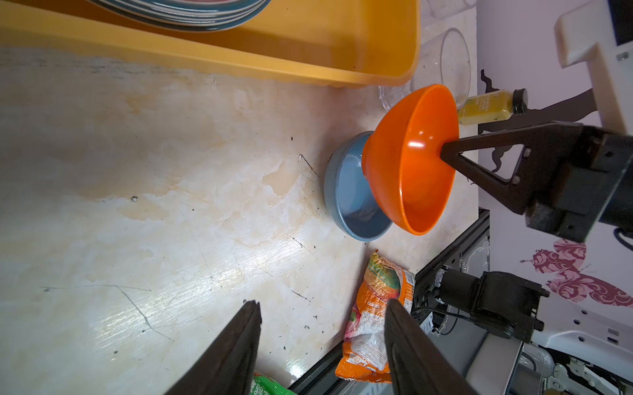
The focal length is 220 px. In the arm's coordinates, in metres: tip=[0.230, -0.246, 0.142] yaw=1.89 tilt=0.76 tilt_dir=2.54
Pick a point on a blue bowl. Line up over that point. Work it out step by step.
Blue bowl: at (359, 217)
Spot straight below the gripper: (227, 244)
Error right in the image ≈ 0.157 m
Error up in the image ≈ 0.009 m
Image right, in the arm's axes = (cos(yaw), sin(yaw)) = (cos(1.89), sin(1.89)) = (-0.314, 0.949)
Image up, in the arm's axes = (-sin(yaw), cos(yaw)) = (-0.949, -0.314)
Move = error right × image right + error up × image up = 0.157 × (-0.314, 0.949) + 0.009 × (-0.949, -0.314) = (-0.058, 0.146) m
New position = tip + move = (0.230, -0.246) + (-0.058, 0.146) = (0.172, -0.100) m
Distance to move = √((-0.058)² + 0.146²) = 0.157 m
Lined up before the move (within 0.02 m)? 0.157 ≥ 0.02, so no
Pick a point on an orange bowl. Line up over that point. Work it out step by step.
Orange bowl: at (409, 177)
Spot straight below the gripper: (227, 244)
Error right in the image ≈ 0.157 m
Error up in the image ≈ 0.057 m
Image right, in the arm's axes = (cos(yaw), sin(yaw)) = (cos(1.89), sin(1.89)) = (-0.314, 0.949)
Image up, in the arm's axes = (-sin(yaw), cos(yaw)) = (-0.949, -0.314)
Move = error right × image right + error up × image up = 0.157 × (-0.314, 0.949) + 0.057 × (-0.949, -0.314) = (-0.103, 0.131) m
New position = tip + move = (0.230, -0.246) + (-0.103, 0.131) = (0.127, -0.115) m
Distance to move = √((-0.103)² + 0.131²) = 0.167 m
Lined up before the move (within 0.02 m)? 0.167 ≥ 0.02, so no
